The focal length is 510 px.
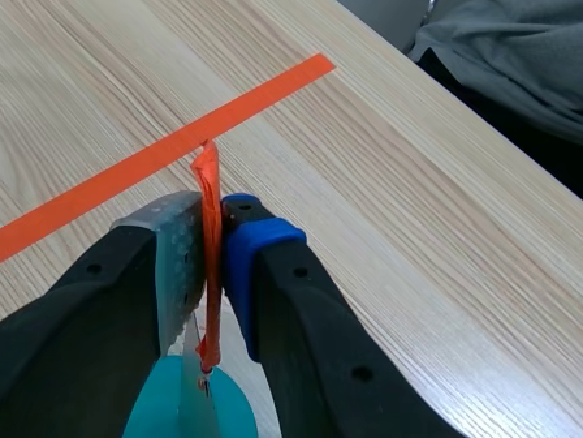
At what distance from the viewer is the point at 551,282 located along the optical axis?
0.35 metres

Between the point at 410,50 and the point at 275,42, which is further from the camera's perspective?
the point at 410,50

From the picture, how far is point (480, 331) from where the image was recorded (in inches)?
12.75

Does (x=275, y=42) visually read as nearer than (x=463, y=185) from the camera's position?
No

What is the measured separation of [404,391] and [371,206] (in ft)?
0.96

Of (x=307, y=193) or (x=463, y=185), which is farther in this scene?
(x=463, y=185)

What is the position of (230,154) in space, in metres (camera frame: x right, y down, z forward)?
(-0.042, -0.045, 0.350)

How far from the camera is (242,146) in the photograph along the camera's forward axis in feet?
1.16

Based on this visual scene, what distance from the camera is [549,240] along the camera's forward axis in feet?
1.21

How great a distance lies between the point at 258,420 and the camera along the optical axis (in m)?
0.27

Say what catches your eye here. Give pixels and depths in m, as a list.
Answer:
- thin orange-red strip [208,245]: 0.122 m

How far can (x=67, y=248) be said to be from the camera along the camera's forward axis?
0.960 ft

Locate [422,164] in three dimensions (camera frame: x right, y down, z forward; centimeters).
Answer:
(9.6, -4.0, 38.0)

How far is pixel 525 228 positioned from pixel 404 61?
0.553 feet

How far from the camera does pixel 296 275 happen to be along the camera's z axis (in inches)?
3.64

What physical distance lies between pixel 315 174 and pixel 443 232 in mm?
96

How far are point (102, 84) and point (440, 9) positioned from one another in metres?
0.67

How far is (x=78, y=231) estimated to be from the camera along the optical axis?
299 millimetres
